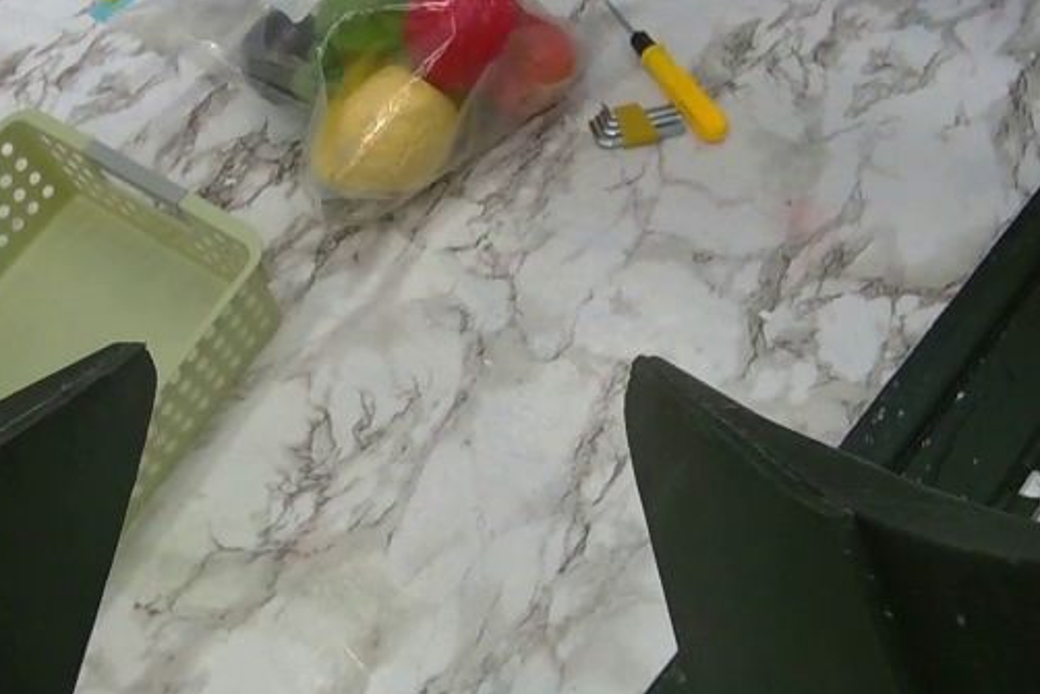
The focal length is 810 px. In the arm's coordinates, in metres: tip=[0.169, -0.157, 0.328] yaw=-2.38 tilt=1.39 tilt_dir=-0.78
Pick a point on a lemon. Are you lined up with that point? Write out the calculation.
Lemon: pixel (384, 135)
Spot straight below the gripper: (471, 605)
Gap right in the image ≈ -0.039 m
Gap up in the image ≈ 0.246 m
Image right, in the arm's axes = (cos(yaw), sin(yaw)) = (cos(-2.38), sin(-2.38)) = (-0.724, -0.690)
Image up, in the arm's axes = (-sin(yaw), cos(yaw)) = (0.690, -0.724)
Move = gap right · image right + gap up · image up = -0.039 · (-0.724, -0.690) + 0.246 · (0.690, -0.724) = (0.198, -0.151) m
Goal = tip + move = (0.169, -0.157) + (0.198, -0.151) = (0.367, -0.308) m
Length of the move = √(0.198² + (-0.151)²) = 0.249 m
Lined up (within 0.02 m)? 0.249 ≥ 0.02, so no
